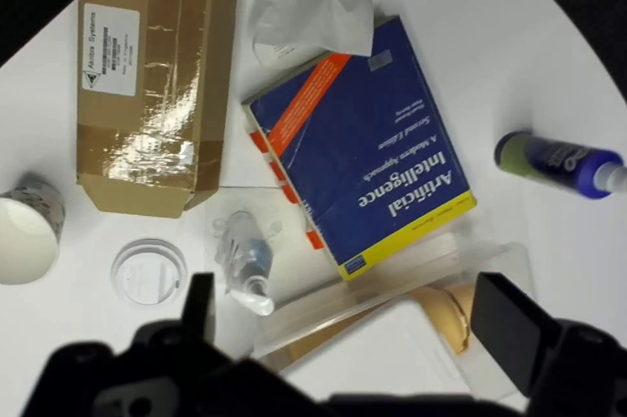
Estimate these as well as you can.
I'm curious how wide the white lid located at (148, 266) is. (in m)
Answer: 0.087
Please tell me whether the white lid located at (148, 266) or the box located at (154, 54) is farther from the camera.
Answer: white lid
